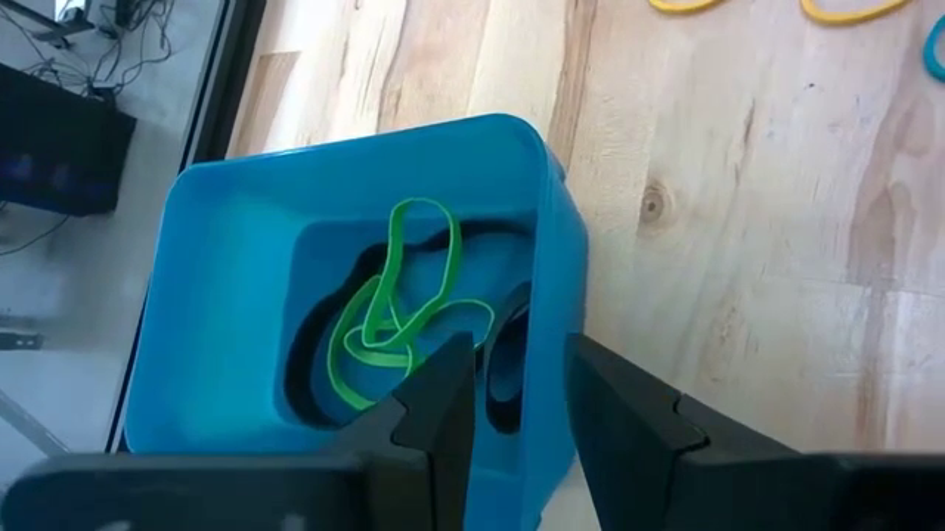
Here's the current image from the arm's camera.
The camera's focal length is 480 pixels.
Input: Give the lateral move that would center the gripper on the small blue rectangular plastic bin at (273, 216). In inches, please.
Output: left: 4.6
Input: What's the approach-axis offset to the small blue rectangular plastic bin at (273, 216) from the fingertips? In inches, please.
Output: 5.8
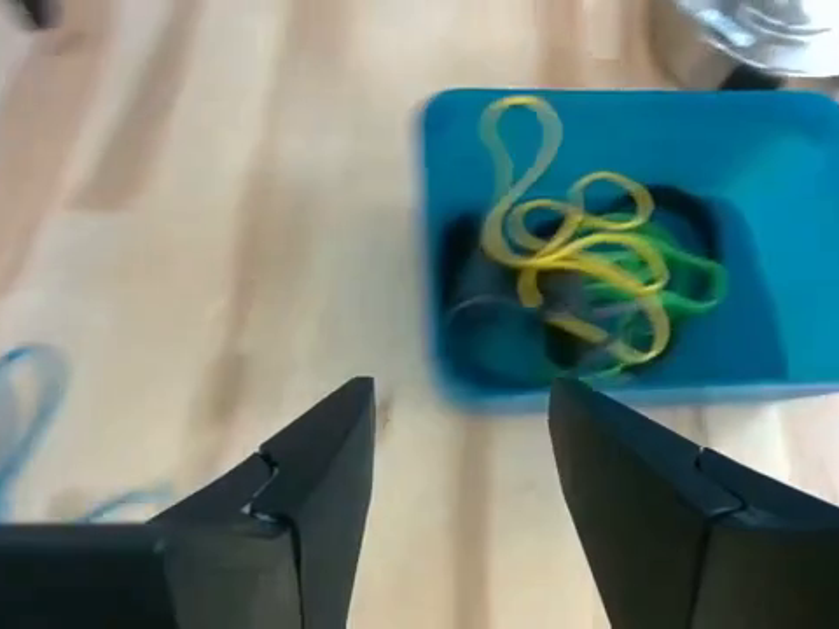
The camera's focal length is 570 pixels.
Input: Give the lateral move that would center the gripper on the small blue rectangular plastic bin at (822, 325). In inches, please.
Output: right: 6.5
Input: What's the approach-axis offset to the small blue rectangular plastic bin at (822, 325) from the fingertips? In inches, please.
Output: 5.3
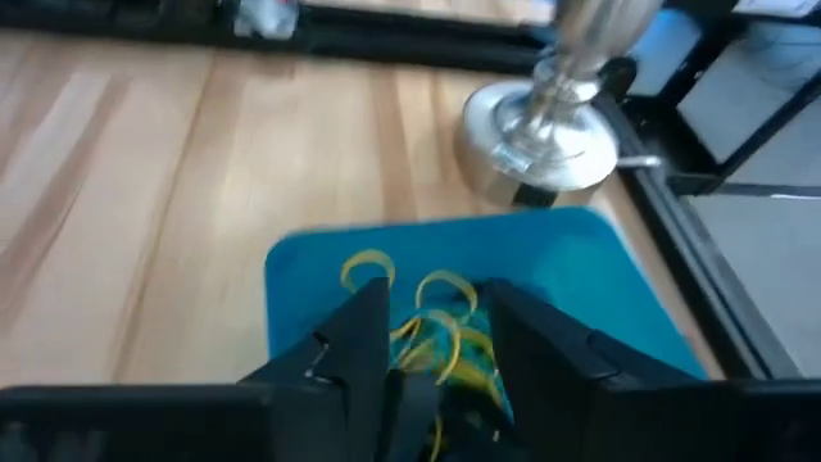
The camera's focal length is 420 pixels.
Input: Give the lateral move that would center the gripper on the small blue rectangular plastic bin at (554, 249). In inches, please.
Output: right: 3.1
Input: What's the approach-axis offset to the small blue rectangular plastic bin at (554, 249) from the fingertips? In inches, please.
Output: 5.4
